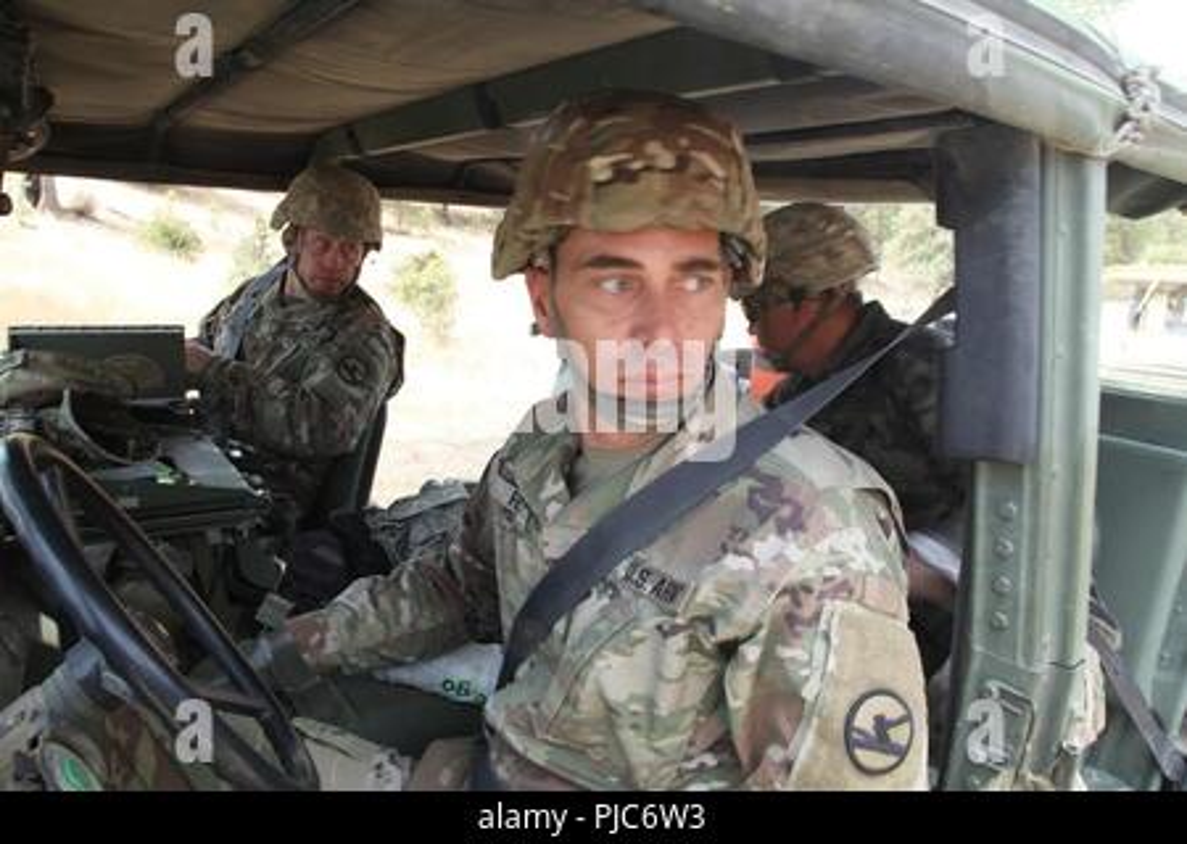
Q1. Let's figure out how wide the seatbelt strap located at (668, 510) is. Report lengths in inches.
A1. 1.6in.

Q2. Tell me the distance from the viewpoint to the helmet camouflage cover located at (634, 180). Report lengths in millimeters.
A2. 1685mm.

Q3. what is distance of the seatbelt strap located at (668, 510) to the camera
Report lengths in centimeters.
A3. 165.3cm.

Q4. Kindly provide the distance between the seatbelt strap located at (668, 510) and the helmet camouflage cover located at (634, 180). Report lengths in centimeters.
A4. 30.9cm.

